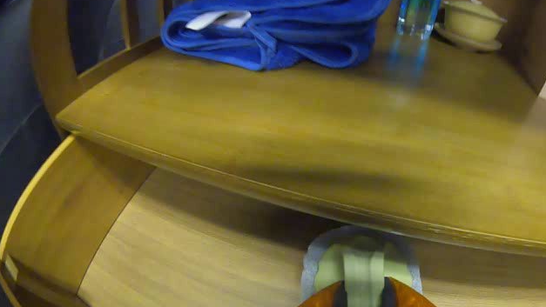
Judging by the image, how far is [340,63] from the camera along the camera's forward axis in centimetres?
20.1

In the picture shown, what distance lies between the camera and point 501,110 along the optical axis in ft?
0.514

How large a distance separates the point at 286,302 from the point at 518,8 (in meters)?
0.495

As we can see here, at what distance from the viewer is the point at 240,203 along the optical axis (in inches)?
9.96

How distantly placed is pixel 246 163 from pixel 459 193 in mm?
98

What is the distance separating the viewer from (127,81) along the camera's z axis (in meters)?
0.226

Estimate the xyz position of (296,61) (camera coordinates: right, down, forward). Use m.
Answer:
(0.014, -0.081, 0.209)

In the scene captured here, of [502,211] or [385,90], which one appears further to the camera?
[385,90]

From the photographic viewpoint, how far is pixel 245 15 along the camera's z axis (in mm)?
196

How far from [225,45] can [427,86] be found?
161 mm

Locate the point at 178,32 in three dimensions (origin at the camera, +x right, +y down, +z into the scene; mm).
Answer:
(-95, -124, 231)

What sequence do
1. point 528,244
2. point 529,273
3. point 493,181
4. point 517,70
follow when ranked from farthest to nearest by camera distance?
point 517,70 → point 529,273 → point 493,181 → point 528,244

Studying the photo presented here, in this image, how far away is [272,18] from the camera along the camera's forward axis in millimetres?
188

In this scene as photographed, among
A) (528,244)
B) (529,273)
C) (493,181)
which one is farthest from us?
(529,273)

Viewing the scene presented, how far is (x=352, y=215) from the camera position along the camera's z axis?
10.6cm

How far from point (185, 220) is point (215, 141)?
133 mm

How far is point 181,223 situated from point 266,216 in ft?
0.260

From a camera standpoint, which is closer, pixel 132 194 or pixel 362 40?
pixel 362 40

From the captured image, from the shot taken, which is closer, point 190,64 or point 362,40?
point 362,40

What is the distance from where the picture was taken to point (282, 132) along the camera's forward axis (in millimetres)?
148

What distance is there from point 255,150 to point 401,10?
319 millimetres

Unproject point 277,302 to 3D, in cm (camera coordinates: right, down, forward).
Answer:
(-0.5, 12.3, 18.4)

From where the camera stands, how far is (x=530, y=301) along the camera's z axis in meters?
0.132
